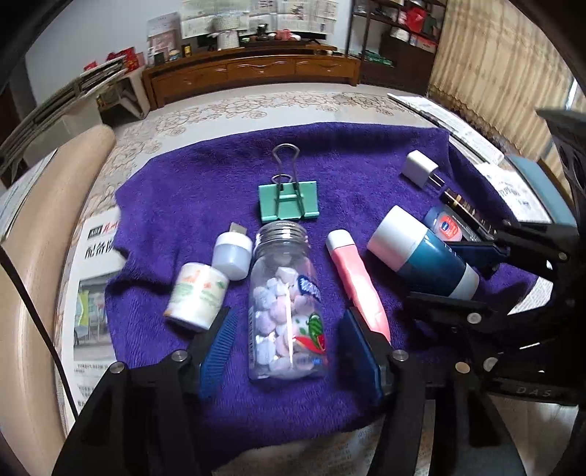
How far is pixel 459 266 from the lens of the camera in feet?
0.347

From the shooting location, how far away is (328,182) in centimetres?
18.6

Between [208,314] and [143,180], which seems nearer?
[208,314]

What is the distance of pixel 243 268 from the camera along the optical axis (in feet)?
0.396

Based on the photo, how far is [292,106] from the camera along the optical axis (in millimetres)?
292

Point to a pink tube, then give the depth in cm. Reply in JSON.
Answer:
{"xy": [357, 282], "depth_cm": 12.4}

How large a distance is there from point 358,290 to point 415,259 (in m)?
0.039

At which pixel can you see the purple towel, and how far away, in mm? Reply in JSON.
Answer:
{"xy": [190, 176], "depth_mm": 167}

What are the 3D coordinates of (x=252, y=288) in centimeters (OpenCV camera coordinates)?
(-1.9, 1.7, 11.1)

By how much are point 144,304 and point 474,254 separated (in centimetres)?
20.5

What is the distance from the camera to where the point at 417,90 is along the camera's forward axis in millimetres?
1754

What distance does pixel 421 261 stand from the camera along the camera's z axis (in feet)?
0.373

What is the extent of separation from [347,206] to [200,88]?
1.897 m

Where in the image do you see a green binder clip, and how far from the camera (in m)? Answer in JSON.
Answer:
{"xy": [289, 201], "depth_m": 0.155}

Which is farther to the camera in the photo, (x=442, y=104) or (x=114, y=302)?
(x=442, y=104)

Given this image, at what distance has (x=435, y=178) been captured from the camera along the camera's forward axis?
0.598 feet

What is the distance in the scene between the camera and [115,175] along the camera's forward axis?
20.7cm

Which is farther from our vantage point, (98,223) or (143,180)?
(98,223)

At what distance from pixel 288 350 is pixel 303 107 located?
1.099 feet

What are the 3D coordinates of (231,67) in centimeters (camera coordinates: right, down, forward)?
(-45.2, -145.9, 125.6)

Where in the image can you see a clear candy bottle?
[288, 304]
